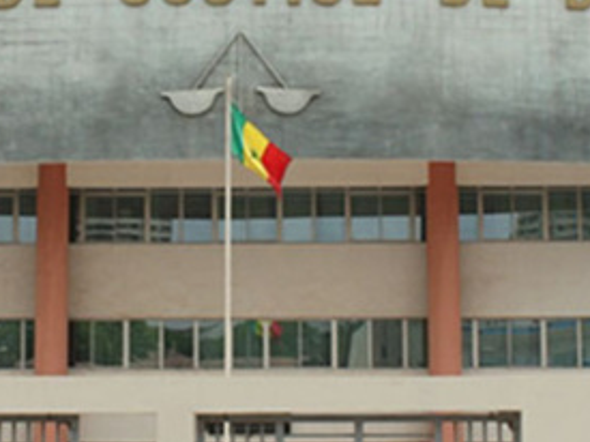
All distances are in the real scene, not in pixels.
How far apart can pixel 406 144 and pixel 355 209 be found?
3922 millimetres

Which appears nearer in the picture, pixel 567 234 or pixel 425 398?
pixel 425 398

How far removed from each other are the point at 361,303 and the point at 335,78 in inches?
200

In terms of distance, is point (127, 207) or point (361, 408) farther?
point (127, 207)

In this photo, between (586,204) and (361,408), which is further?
(586,204)

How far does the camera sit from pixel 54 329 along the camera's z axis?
30.3m

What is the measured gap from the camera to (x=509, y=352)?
104 ft

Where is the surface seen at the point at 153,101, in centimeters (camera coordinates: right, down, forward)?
(-233, -196, 2797)

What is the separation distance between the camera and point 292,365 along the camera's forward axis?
103 ft

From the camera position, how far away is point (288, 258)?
3134 centimetres

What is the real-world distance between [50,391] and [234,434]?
207cm

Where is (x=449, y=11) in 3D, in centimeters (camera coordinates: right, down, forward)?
(257, -349, 2850)

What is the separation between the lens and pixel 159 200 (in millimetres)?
31739

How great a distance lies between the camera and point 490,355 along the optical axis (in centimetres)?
3163

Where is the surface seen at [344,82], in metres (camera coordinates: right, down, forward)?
(0.81, -2.28, 28.08)

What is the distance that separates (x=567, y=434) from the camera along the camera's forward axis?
1496cm

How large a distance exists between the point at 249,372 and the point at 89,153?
17.9 feet

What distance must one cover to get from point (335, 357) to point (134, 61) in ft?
23.0

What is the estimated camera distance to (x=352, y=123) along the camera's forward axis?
91.9 ft

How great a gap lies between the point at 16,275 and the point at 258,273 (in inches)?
177

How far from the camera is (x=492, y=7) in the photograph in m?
28.6
